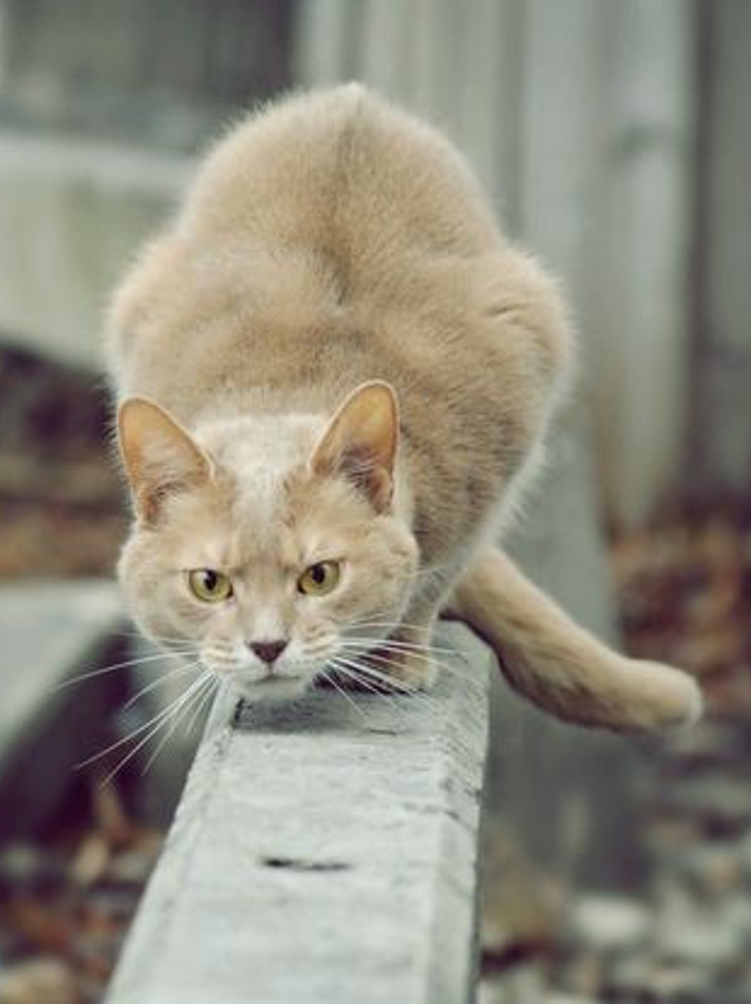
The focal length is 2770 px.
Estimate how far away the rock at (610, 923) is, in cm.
462.1
